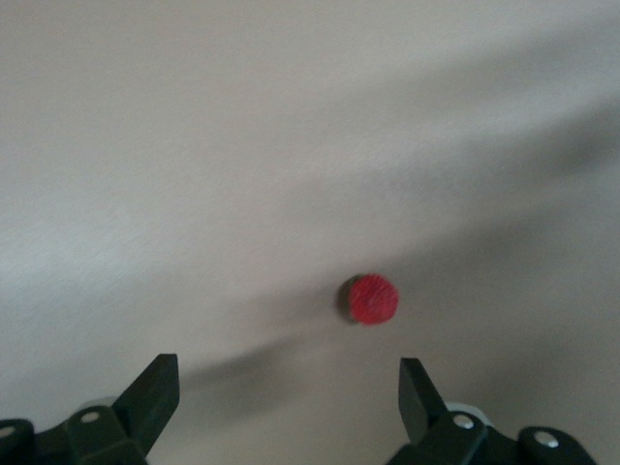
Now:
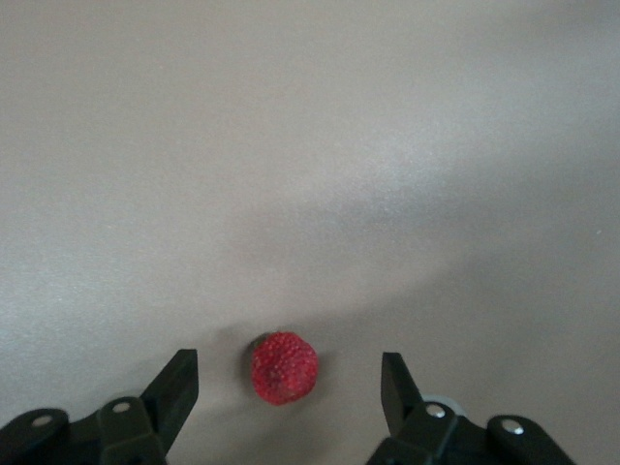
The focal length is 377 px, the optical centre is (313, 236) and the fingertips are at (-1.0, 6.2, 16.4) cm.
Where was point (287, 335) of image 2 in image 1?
[377, 276]
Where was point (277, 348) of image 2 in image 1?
[372, 284]
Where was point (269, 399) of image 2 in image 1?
[364, 320]
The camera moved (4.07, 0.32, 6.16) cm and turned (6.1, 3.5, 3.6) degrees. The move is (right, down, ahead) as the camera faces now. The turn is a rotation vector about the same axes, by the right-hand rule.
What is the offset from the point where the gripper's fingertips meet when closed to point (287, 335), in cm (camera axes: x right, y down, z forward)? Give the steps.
Same point in image 1: (377, 276)
Lens distortion: small
With the camera's turn undone = (377, 276) rotated by (-6.1, -3.5, -3.6) degrees = (358, 313)
Parallax in x = 358 - 287 = 71 px
Pixels from centre = 358 - 313 = 45 px
Depth = (focal length * move right - pixels from centre * move ahead) / parallax = (377 * 4.07 - 45 * 6.16) / 71 = (1534.39 - 277.2) / 71 = 1257.19 / 71 = 17.7 cm
Right of the camera = (x - centre x) * depth / focal length = (287 - 313) * 17.7 / 377 = -1.2 cm
Down from the camera = (y - centre y) * depth / focal length = (335 - 236) * 17.7 / 377 = 4.6 cm
From the fingertips = (right, down, depth) - fingertips = (-1.2, 4.6, 17.7) - (-1.0, 6.2, 16.4) = (-0.2, -1.6, 1.3) cm
Between the fingers? maybe
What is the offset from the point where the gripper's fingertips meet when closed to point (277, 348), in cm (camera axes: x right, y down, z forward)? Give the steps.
Same point in image 1: (372, 284)
Lens distortion: small
With the camera's turn undone = (372, 284) rotated by (-6.1, -3.5, -3.6) degrees = (354, 322)
Parallax in x = 354 - 277 = 77 px
Pixels from centre = 354 - 313 = 41 px
Depth = (focal length * move right - pixels from centre * move ahead) / parallax = (377 * 4.07 - 41 * 6.16) / 77 = (1534.39 - 252.56) / 77 = 1281.83 / 77 = 16.6 cm
Right of the camera = (x - centre x) * depth / focal length = (277 - 313) * 16.6 / 377 = -1.6 cm
Down from the camera = (y - centre y) * depth / focal length = (348 - 236) * 16.6 / 377 = 4.9 cm
From the fingertips = (right, down, depth) - fingertips = (-1.6, 4.9, 16.6) - (-1.0, 6.2, 16.4) = (-0.6, -1.3, 0.2) cm
Between the fingers? maybe
